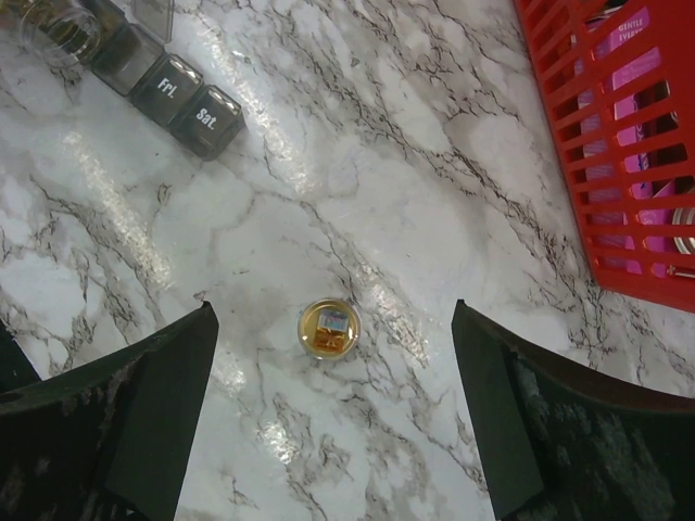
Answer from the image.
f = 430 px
gripper tip distance to the gold bottle cap @ (329, 328) (cm) = 11.7
